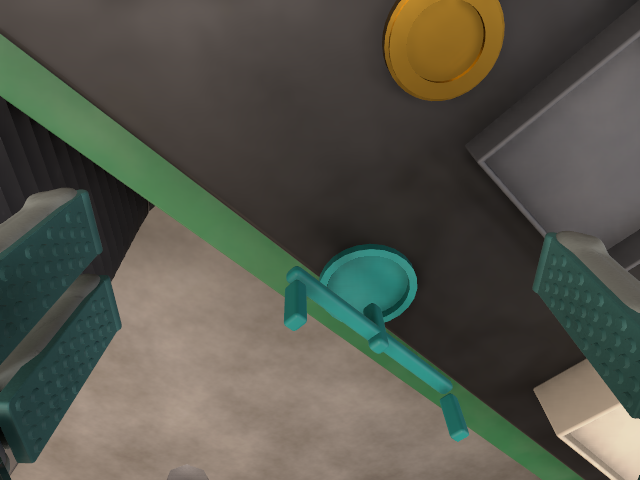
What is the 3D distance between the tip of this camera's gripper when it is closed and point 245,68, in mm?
147

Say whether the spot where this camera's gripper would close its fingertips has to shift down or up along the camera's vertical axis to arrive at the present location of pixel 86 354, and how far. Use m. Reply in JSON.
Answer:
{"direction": "down", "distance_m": 0.024}

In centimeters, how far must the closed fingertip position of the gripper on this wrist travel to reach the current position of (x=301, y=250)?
17.1

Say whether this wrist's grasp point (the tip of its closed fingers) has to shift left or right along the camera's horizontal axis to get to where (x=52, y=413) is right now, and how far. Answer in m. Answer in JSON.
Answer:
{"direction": "left", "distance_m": 0.061}

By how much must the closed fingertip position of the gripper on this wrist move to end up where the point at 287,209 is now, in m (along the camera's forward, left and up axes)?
(0.153, 0.020, 0.024)

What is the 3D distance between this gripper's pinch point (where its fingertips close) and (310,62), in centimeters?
14.4

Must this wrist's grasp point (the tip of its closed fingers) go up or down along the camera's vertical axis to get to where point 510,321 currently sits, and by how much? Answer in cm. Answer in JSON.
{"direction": "down", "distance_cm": 5.4}

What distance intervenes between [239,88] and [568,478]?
1.917 feet

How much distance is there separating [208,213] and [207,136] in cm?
9.4

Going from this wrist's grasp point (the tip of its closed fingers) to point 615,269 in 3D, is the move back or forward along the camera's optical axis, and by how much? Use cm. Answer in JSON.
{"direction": "back", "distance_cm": 2.3}

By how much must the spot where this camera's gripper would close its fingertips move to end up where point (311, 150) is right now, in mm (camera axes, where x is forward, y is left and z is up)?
(133, 5, 56)

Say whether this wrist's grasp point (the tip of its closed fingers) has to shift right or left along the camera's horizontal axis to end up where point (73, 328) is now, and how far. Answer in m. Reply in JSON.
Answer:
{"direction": "left", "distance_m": 0.061}

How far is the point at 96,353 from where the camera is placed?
127 millimetres

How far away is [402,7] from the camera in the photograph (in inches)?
8.57

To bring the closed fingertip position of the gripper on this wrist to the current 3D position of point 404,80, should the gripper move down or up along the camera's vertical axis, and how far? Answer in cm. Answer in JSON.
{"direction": "up", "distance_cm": 8.5}

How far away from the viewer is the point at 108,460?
6.067 ft

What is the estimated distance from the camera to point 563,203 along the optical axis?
0.288m

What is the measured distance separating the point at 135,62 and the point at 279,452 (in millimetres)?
1875

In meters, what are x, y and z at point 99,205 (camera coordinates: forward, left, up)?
(0.728, 0.339, 0.053)

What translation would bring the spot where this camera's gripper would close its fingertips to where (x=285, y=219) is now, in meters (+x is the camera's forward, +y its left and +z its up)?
(0.157, 0.022, 0.018)
